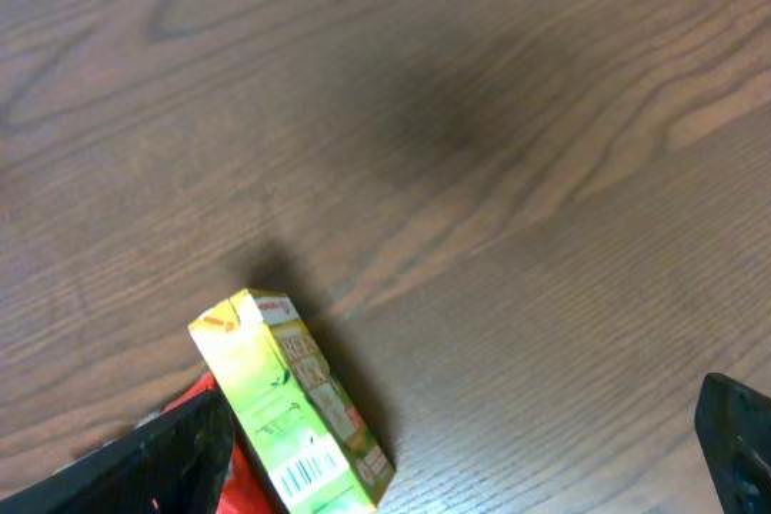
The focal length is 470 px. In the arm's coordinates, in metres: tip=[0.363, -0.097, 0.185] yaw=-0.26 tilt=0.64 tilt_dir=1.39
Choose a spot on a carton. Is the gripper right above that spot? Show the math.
Carton: at (329, 469)
Going straight down, the gripper lands at: (472, 377)
Error right in the image ≈ -0.069 m
Error up in the image ≈ -0.042 m
Image right, in the arm's axes = (cos(yaw), sin(yaw)) = (cos(-0.26), sin(-0.26)) = (0.966, -0.257)
Image up, in the arm's axes = (-sin(yaw), cos(yaw)) = (0.257, 0.966)
Move = error right × image right + error up × image up = -0.069 × (0.966, -0.257) + (-0.042) × (0.257, 0.966) = (-0.077, -0.023) m
Goal = tip + move = (0.363, -0.097) + (-0.077, -0.023) = (0.286, -0.120) m
Distance to move = √((-0.077)² + (-0.023)²) = 0.080 m
Lined up (within 0.02 m)? 0.080 ≥ 0.02, so no
